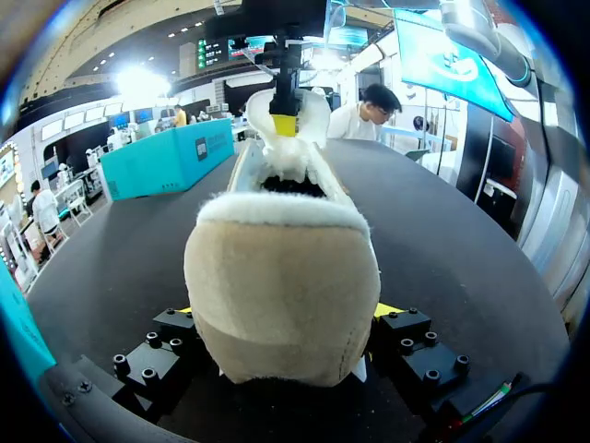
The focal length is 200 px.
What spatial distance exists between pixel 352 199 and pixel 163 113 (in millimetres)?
6686

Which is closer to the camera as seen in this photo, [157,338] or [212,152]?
[157,338]

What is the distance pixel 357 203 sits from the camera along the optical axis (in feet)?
0.96

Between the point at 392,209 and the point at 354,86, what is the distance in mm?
5966

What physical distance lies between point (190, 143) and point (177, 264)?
0.30 metres

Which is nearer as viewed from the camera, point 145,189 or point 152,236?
point 152,236

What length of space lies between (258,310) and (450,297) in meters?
0.19

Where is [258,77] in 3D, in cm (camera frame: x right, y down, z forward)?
(-107.7, -464.9, 476.5)

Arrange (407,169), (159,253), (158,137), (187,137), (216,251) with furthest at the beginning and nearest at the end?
1. (407,169)
2. (187,137)
3. (158,137)
4. (159,253)
5. (216,251)

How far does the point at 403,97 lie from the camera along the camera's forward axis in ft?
10.39

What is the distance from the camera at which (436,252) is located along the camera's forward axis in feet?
0.61

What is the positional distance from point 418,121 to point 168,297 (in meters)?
4.05

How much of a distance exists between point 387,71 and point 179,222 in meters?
5.77

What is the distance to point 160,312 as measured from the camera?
0.13 meters

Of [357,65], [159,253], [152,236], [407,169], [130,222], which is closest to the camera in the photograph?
[159,253]

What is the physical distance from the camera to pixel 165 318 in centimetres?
6.3

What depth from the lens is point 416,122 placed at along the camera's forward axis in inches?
108.15

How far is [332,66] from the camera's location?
4.30 meters

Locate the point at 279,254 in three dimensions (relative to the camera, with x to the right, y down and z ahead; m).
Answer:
(-0.003, 0.007, 0.048)

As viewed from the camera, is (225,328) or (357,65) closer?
(225,328)

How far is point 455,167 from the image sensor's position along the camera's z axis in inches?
51.62

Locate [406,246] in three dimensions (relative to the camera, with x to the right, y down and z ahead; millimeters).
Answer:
(132, 24, 200)

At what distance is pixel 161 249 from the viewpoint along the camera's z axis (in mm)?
210
